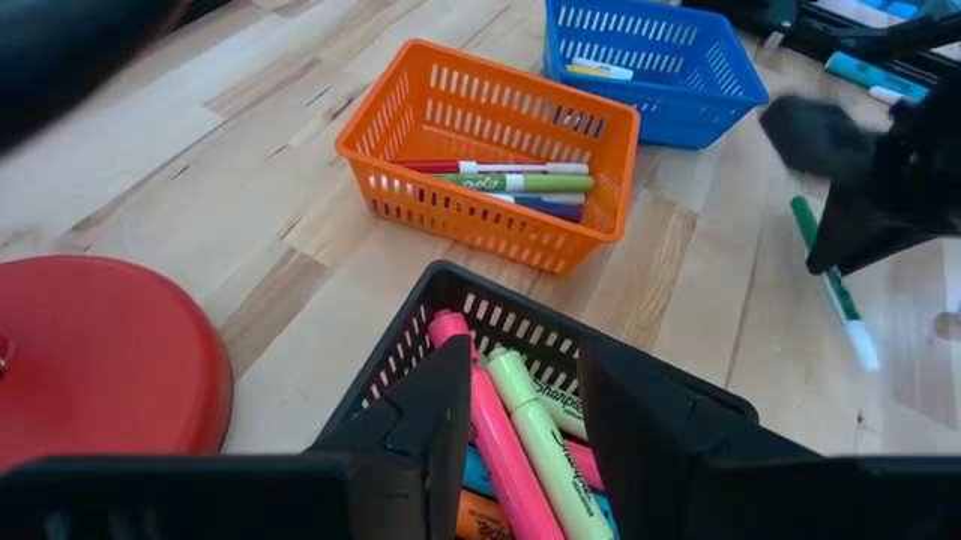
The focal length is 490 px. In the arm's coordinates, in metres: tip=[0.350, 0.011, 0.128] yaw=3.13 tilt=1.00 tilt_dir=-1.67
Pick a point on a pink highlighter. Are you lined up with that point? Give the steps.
Pink highlighter: at (521, 500)
Going straight down, the gripper lands at: (471, 489)
Error right in the image ~ 0.018 m
Error up in the image ~ -0.008 m
Image right, in the arm's axes = (cos(yaw), sin(yaw)) = (cos(3.13), sin(3.13)) = (-1.000, 0.012)
Image up, in the arm's axes = (-sin(yaw), cos(yaw)) = (-0.012, -1.000)
Move = error right * image right + error up * image up = 0.018 * (-1.000, 0.012) + (-0.008) * (-0.012, -1.000) = (-0.018, 0.008) m
Goal = tip + move = (0.350, 0.011) + (-0.018, 0.008) = (0.332, 0.019) m
Distance to move = sqrt((-0.018)**2 + 0.008**2) = 0.01970 m
Lined up (within 0.02 m)? 0.01970 < 0.02, so yes
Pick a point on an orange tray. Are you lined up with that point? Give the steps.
Orange tray: at (452, 107)
Going straight down, the gripper lands at: (471, 489)
Error right in the image ~ -0.019 m
Error up in the image ~ 0.238 m
Image right, in the arm's axes = (cos(yaw), sin(yaw)) = (cos(3.13), sin(3.13)) = (-1.000, 0.012)
Image up, in the arm's axes = (-sin(yaw), cos(yaw)) = (-0.012, -1.000)
Move = error right * image right + error up * image up = -0.019 * (-1.000, 0.012) + 0.238 * (-0.012, -1.000) = (0.016, -0.238) m
Goal = tip + move = (0.350, 0.011) + (0.016, -0.238) = (0.366, -0.227) m
Distance to move = sqrt(0.016**2 + (-0.238)**2) = 0.239 m
Lined up (within 0.02 m)? 0.239 >= 0.02, so no
